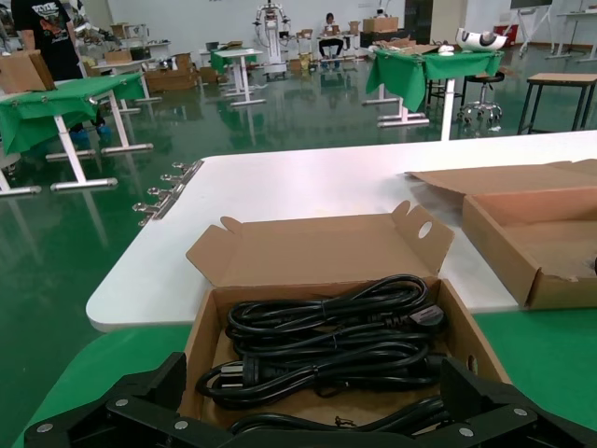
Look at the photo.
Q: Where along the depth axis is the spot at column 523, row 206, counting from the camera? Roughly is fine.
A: 51 cm
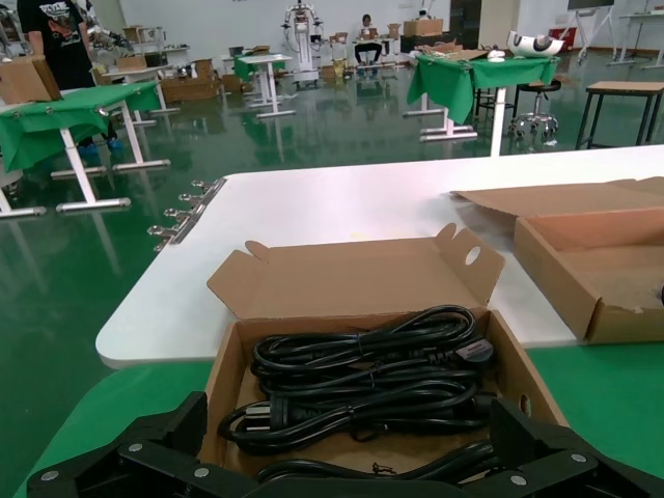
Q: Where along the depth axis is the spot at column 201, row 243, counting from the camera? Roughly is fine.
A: 64 cm
